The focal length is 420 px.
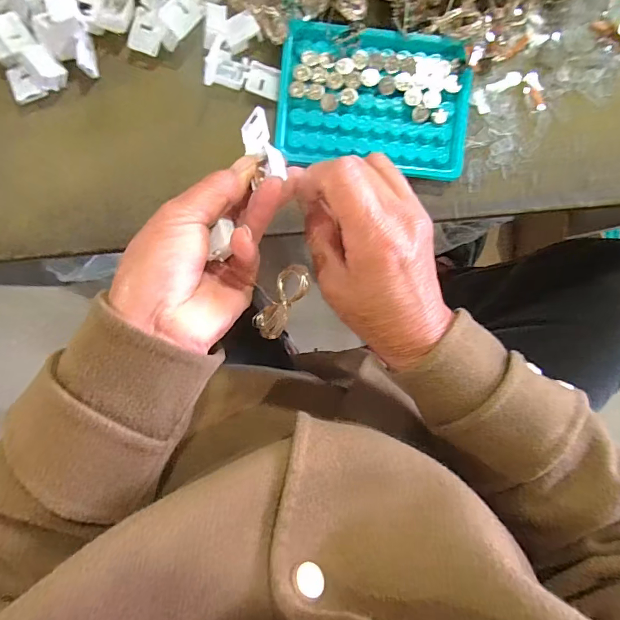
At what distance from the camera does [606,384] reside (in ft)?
1.287

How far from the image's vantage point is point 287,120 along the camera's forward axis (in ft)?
0.939

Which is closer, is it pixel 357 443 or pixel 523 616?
pixel 523 616

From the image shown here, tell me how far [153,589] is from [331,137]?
273mm

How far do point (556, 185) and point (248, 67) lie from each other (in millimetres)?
234

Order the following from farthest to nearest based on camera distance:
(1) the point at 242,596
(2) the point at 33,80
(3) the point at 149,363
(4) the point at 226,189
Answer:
(2) the point at 33,80 > (4) the point at 226,189 > (3) the point at 149,363 > (1) the point at 242,596

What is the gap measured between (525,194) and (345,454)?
0.747 ft

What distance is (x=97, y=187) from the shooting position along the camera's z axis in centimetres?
29.6

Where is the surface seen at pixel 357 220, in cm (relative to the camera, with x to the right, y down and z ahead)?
(2.4, -4.5, 20.8)

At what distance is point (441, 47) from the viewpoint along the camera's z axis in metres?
0.285

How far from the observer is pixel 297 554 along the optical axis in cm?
18.9

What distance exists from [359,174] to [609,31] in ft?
0.801

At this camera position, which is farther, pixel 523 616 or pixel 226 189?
pixel 226 189

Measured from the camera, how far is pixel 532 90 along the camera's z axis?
0.300 metres

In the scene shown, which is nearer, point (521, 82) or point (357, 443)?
point (357, 443)

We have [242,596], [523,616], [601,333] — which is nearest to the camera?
[523,616]

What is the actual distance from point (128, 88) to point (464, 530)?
335mm

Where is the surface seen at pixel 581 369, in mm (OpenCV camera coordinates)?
(264, 58, 406)

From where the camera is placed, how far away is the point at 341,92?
284 mm

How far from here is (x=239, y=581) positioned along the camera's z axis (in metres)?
0.175

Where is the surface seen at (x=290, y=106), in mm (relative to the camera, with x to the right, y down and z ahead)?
(-13, -139, 285)

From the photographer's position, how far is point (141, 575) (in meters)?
0.163

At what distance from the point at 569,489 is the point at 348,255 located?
0.192 m
